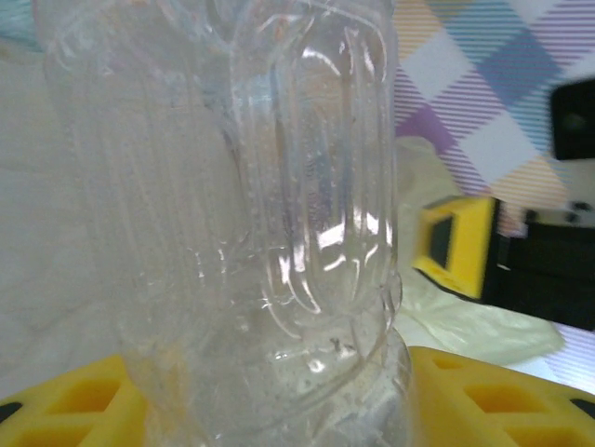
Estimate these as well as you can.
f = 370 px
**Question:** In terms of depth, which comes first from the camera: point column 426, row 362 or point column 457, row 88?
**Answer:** point column 426, row 362

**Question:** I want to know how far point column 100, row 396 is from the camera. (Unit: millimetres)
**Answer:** 71

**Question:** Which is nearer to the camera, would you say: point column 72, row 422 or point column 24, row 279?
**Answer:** point column 72, row 422

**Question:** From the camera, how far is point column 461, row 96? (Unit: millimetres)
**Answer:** 611

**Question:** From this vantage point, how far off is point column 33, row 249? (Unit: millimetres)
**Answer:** 317

